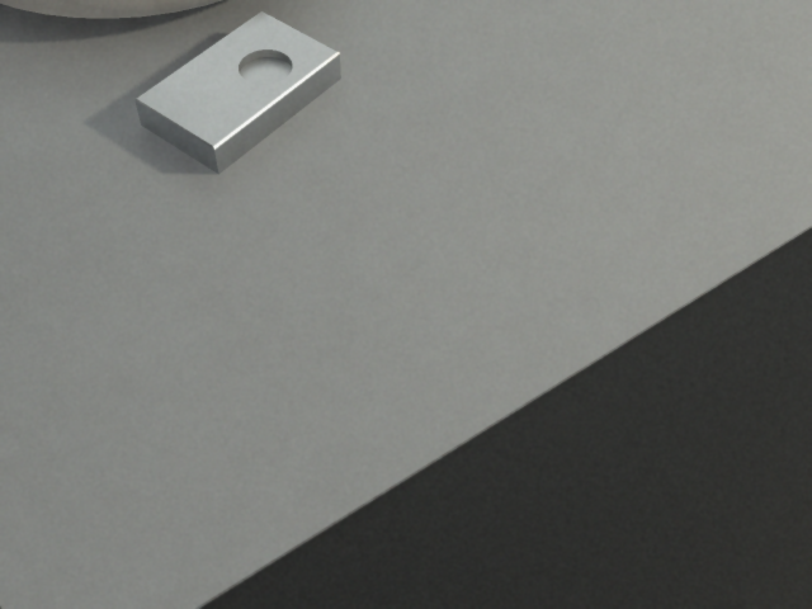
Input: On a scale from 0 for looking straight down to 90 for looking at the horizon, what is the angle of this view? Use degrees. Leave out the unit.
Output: 38
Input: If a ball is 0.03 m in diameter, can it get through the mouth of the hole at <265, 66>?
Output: No.
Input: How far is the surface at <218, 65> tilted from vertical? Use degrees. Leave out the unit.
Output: 90
